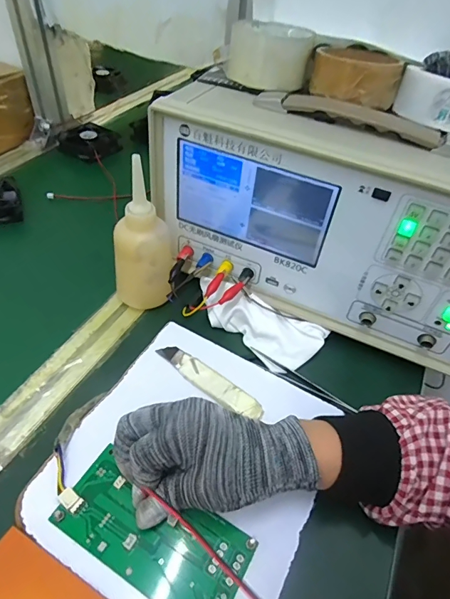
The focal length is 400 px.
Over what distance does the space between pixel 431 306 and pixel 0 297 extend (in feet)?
1.629

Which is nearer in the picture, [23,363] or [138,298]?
[138,298]

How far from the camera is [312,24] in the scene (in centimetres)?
59.4

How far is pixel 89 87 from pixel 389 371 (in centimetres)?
70.3

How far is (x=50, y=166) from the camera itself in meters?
0.628

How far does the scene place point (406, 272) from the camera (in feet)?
1.163

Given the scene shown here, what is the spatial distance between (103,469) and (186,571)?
9.3 centimetres

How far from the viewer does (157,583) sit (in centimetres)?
26.1

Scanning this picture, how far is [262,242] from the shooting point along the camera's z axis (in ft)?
1.334

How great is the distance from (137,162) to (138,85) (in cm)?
70.2

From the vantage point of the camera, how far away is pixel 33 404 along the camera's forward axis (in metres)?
0.357

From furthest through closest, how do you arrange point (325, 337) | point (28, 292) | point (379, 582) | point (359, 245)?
point (28, 292)
point (359, 245)
point (325, 337)
point (379, 582)

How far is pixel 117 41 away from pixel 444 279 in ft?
1.713

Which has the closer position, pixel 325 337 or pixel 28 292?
pixel 325 337

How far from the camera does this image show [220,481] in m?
0.256

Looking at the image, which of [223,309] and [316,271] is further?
[316,271]

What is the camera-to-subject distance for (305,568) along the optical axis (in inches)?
12.56

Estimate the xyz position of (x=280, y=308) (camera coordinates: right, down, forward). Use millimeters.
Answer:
(62, 10, 443)

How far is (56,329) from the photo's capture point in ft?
1.741

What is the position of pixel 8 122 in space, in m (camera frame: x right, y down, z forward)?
(-0.350, -0.287, 0.640)

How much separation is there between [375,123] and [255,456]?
290 mm

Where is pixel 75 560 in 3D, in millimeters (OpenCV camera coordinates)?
(-100, 175, 266)

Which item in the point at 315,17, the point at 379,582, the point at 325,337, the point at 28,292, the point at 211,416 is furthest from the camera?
the point at 315,17
